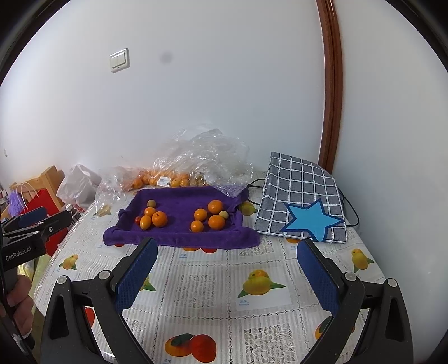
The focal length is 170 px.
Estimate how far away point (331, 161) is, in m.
0.62
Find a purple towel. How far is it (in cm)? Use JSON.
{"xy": [179, 203], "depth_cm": 52.1}
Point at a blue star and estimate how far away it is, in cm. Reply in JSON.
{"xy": [310, 219], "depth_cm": 39.9}
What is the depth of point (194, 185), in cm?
59.0
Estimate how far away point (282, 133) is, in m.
0.63
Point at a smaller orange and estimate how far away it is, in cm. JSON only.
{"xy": [217, 221], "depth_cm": 40.6}
